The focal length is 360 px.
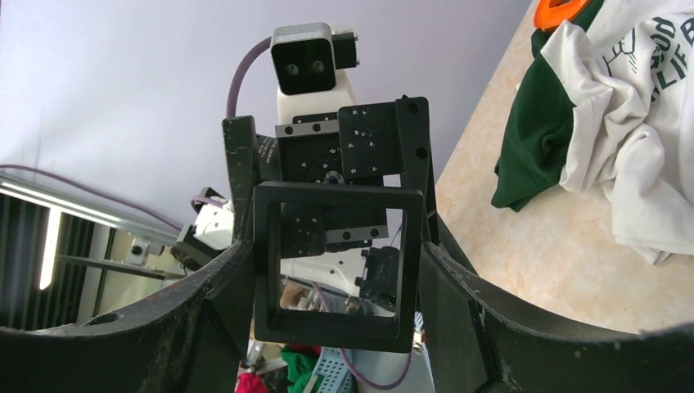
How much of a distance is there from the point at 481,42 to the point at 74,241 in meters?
3.541

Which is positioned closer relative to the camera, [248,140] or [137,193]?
[248,140]

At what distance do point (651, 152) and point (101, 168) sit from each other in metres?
0.951

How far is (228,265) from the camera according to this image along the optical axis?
110 millimetres

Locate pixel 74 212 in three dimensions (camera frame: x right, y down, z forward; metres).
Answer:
(-0.631, 0.031, 0.808)

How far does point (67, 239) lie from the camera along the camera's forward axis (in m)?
2.983

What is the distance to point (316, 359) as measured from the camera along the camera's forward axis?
2.878 feet

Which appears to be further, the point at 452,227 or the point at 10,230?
the point at 10,230

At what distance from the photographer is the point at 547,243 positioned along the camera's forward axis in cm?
42.0

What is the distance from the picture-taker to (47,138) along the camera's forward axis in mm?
759

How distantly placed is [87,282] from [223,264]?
4200 mm

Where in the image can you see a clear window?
(327, 331)

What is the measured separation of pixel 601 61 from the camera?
1.214 feet

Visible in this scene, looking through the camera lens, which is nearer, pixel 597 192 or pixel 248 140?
pixel 248 140

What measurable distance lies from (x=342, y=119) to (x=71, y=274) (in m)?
3.971

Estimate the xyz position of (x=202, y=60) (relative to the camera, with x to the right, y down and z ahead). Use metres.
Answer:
(-0.293, -0.279, 0.712)

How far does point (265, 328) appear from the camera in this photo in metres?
0.143

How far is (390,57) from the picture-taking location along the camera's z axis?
0.733m
